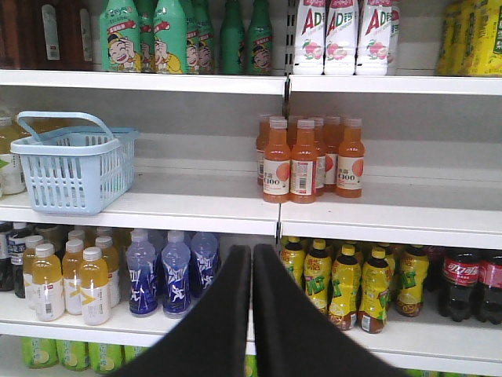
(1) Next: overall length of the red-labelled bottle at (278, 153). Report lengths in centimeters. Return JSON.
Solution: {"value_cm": 19.4}
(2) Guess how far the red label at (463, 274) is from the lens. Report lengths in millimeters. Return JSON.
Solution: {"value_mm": 934}
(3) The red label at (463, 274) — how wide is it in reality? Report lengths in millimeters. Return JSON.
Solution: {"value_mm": 55}
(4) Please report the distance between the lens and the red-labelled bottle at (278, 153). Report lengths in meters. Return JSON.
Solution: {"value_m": 0.896}
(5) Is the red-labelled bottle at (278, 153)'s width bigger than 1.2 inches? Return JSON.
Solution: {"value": true}
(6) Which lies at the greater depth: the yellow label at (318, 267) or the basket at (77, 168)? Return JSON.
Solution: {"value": "yellow label"}
